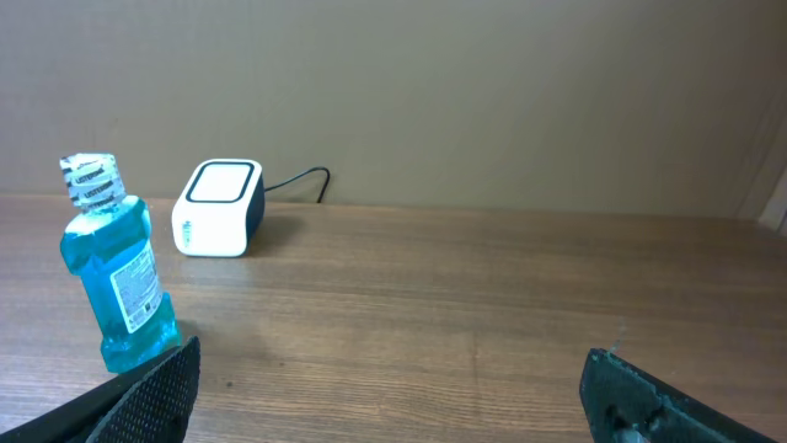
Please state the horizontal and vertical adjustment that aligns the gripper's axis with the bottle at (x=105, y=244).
19.8 cm to the left and 5.8 cm down

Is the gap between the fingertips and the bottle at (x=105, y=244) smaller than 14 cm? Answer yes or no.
no

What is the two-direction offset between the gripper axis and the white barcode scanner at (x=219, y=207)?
20.5 cm to the left and 11.1 cm down

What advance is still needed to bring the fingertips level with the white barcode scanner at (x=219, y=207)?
about 36.4 cm

